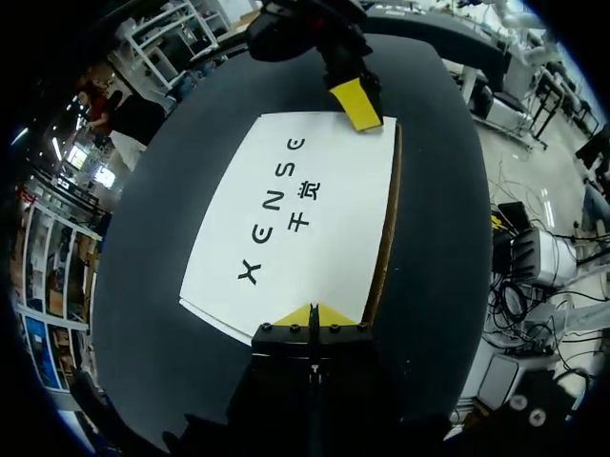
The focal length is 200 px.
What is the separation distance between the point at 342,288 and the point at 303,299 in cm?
2.5

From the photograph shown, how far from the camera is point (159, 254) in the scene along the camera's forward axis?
218 mm

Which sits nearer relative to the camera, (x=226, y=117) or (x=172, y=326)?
(x=172, y=326)

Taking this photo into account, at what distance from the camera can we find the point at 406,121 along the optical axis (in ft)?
0.630

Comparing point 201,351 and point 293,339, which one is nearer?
point 293,339

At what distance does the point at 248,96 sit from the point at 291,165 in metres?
0.258

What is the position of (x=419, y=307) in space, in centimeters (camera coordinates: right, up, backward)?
(8.2, -5.6, -13.3)

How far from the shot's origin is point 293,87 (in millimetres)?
268

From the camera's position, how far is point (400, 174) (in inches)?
6.78

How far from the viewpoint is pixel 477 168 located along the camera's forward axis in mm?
154

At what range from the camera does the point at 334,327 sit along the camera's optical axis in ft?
0.260

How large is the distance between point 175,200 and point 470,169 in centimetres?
37.8

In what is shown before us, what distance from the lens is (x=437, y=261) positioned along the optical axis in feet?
0.460

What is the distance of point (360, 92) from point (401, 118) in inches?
4.57

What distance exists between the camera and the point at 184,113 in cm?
36.1

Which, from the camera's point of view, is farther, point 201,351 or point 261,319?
point 201,351

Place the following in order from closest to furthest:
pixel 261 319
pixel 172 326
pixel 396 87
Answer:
1. pixel 261 319
2. pixel 172 326
3. pixel 396 87

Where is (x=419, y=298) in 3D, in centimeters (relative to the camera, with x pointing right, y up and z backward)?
(8.2, -4.9, -13.5)

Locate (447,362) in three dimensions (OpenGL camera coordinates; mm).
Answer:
(108, -103, -111)

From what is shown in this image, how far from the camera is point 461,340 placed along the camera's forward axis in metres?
0.113

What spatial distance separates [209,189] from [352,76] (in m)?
0.207

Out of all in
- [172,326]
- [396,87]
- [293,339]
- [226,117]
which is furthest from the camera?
[226,117]
